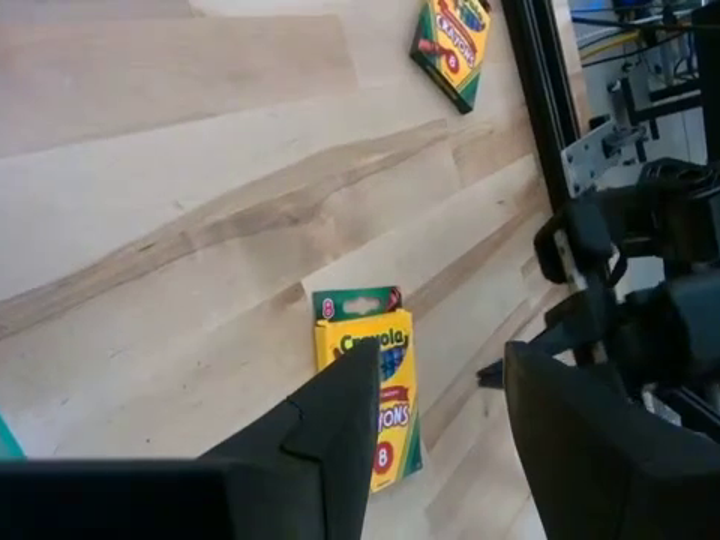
Operator: How far away from the viewer does the spot at pixel (410,492) sit?
Robot: Its depth is about 0.302m.
Operator: How far away from the viewer does the spot at pixel (170,96) sit?
Robot: Its depth is about 0.215m.
Operator: How far away from the viewer does the spot at pixel (468,26) sit?
Robot: Its depth is about 0.376m.
Operator: How far away from the viewer does the spot at pixel (297,216) sit?
Robot: Its depth is about 0.259m.
Operator: How far away from the viewer does the spot at pixel (21,252) sit?
Robot: Its depth is about 0.175m.
Operator: How far away from the viewer does the spot at pixel (533,287) sit?
Robot: Its depth is about 0.441m.
